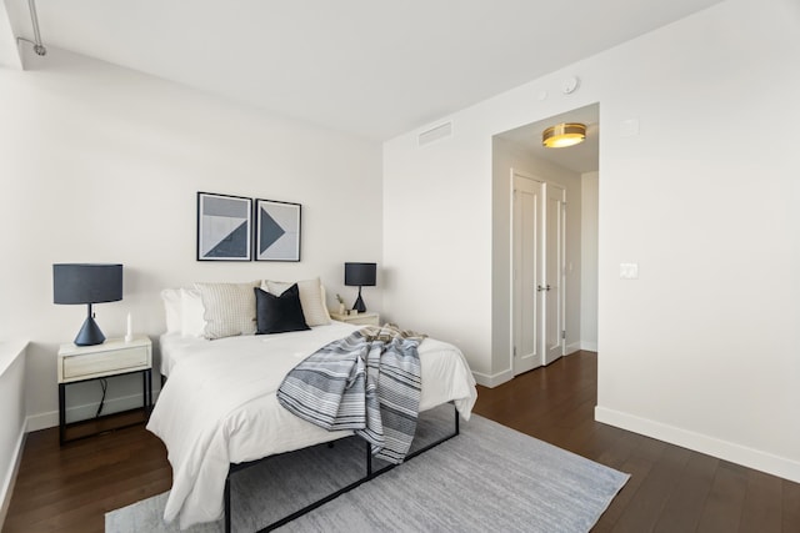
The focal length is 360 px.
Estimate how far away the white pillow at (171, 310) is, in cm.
302.1
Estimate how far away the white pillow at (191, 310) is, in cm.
292.2
